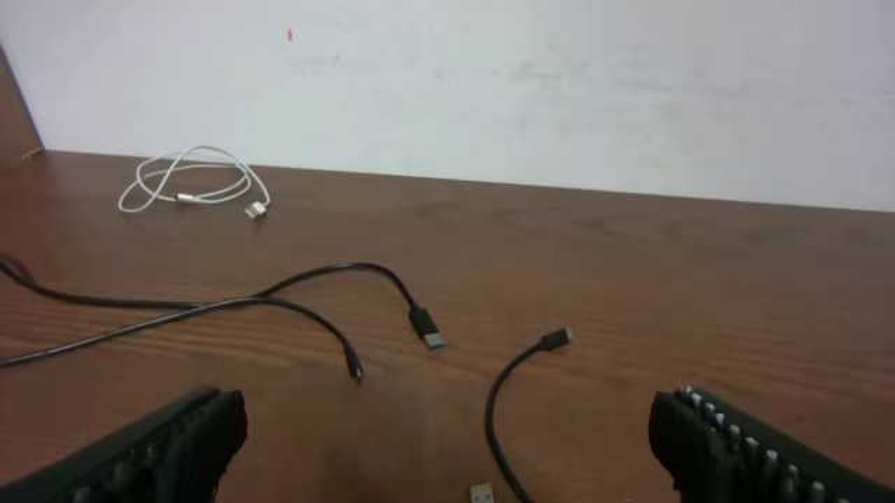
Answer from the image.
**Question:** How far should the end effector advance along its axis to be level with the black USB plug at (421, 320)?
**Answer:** 226 millimeters more.

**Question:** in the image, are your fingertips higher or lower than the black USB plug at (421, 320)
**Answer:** The fingertips are lower in the image.

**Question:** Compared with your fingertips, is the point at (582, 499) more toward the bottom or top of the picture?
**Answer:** The point at (582, 499) is closer to the bottom edge than the fingertips.

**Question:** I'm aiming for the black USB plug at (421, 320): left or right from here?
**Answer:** Going by the photo, left.

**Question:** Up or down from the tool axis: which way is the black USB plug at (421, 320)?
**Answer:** Move the gripper down.

